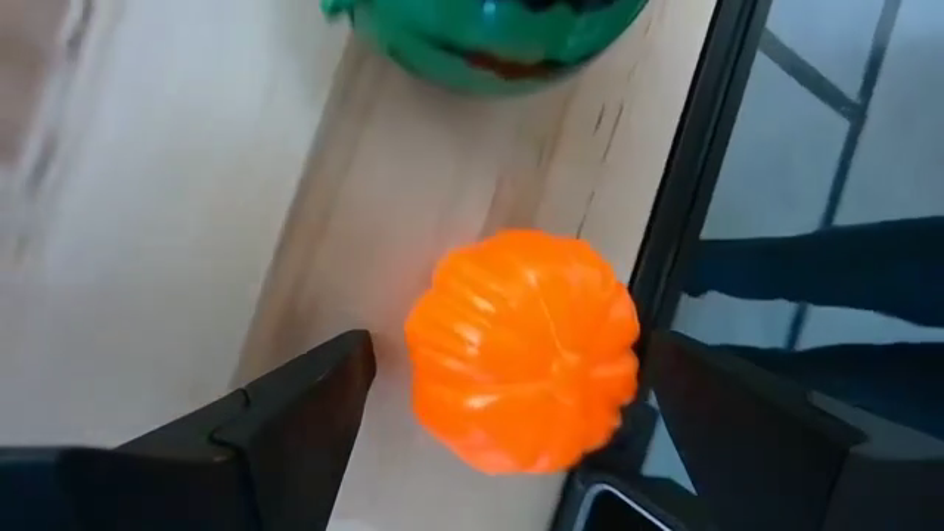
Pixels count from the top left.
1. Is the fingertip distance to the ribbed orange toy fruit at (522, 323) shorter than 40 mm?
Yes
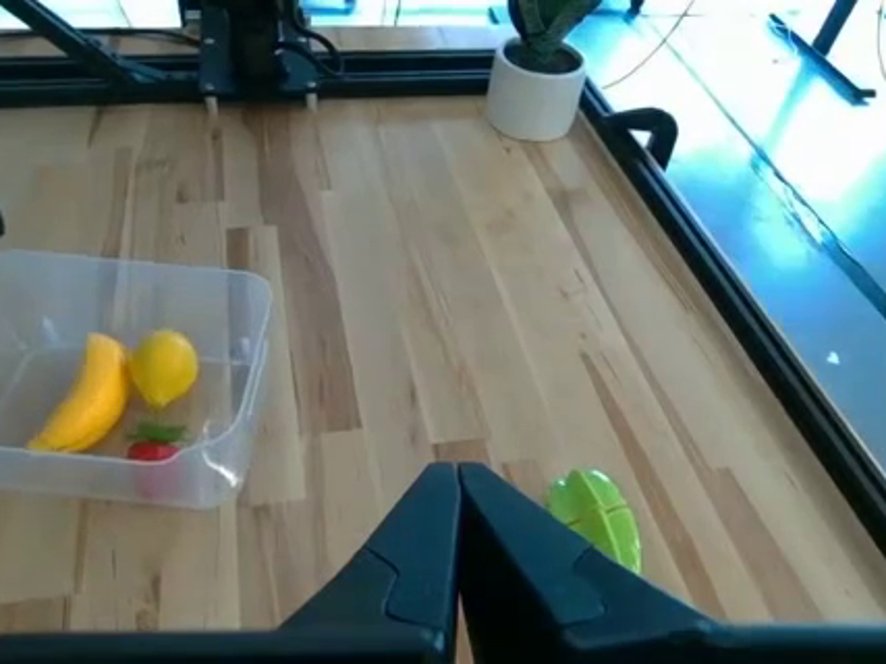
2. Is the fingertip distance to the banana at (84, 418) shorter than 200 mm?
No
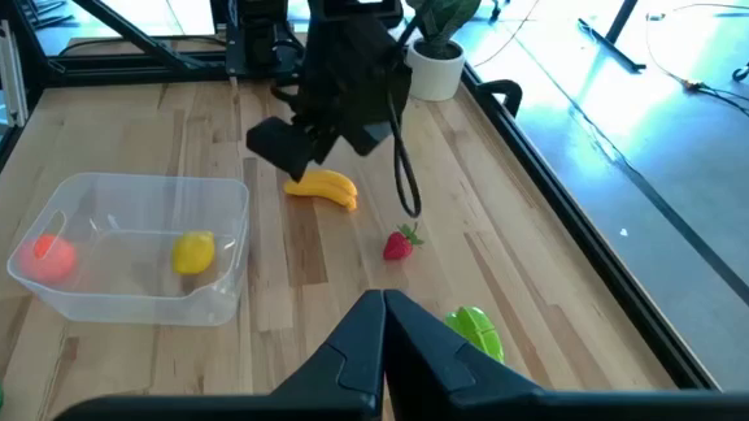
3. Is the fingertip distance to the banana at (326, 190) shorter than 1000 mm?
Yes
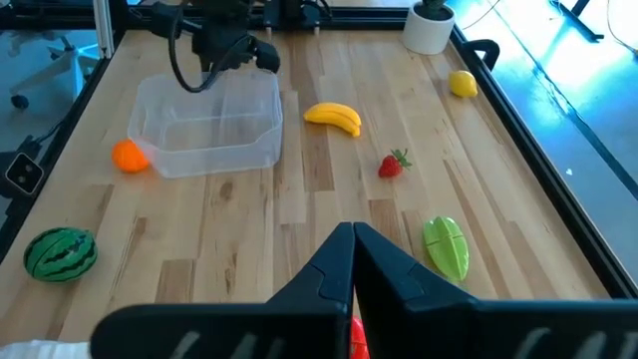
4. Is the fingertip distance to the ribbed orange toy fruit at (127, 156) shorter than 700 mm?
Yes
